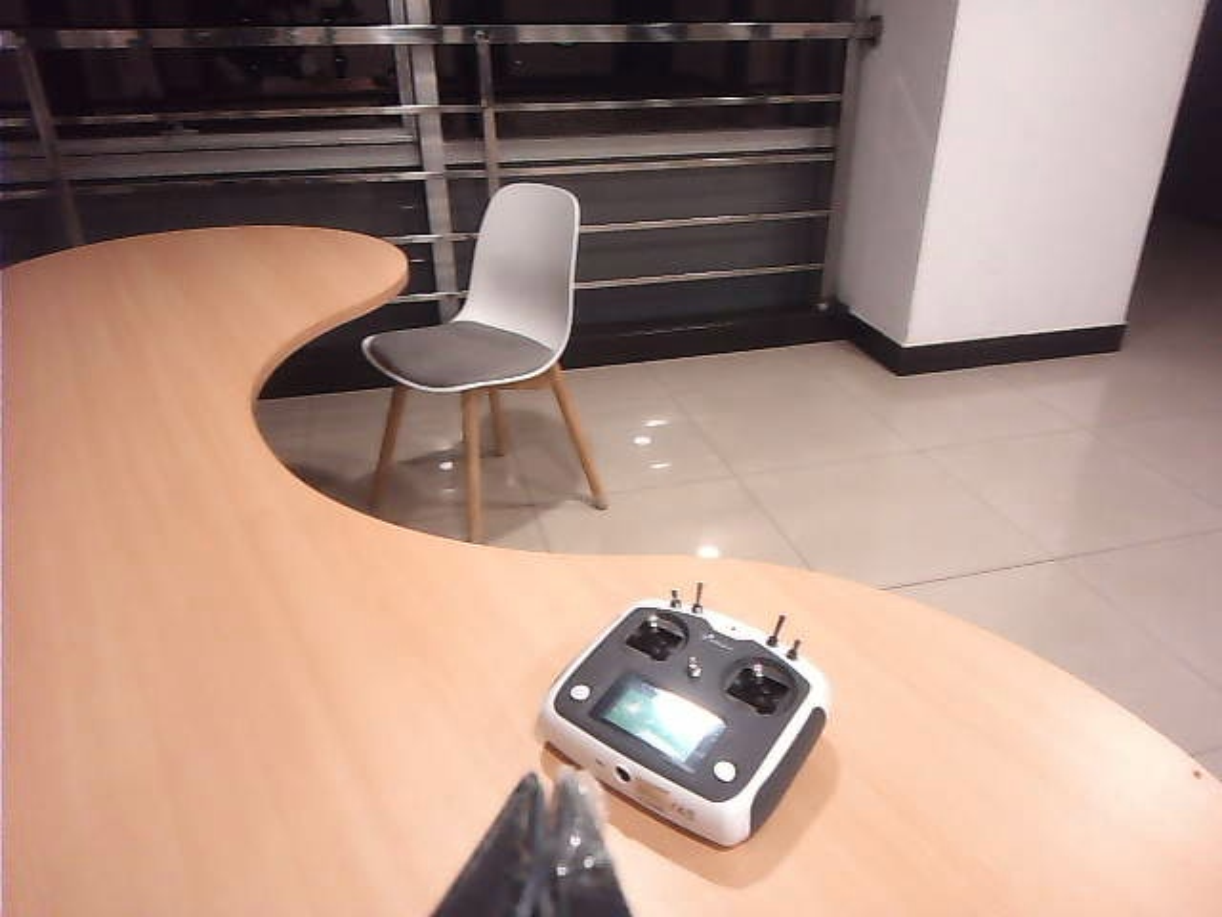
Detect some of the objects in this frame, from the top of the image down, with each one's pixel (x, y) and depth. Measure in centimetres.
- metal railing: [413, 37], 284.3 cm
- white chair: [512, 329], 228.6 cm
- white remote controller: [701, 717], 58.2 cm

